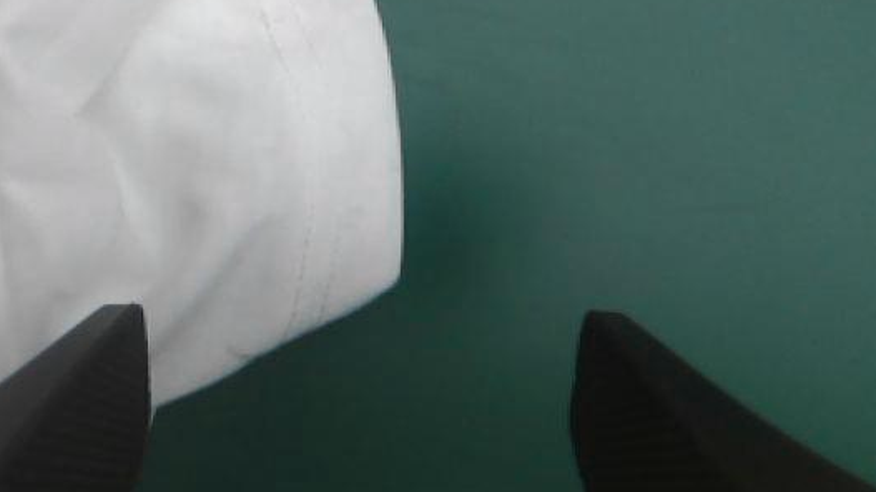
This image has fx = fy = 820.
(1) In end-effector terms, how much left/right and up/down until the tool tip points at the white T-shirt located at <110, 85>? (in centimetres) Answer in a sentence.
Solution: You'd go 4.8 centimetres to the left and 3.0 centimetres up.
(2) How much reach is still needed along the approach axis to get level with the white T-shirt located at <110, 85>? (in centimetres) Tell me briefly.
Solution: Approx. 4.7 centimetres.
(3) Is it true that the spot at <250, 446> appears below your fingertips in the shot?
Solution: Yes.
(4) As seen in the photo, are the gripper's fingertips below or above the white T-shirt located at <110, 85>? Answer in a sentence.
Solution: In the photo, the gripper's fingertips are below the white T-shirt located at <110, 85>.
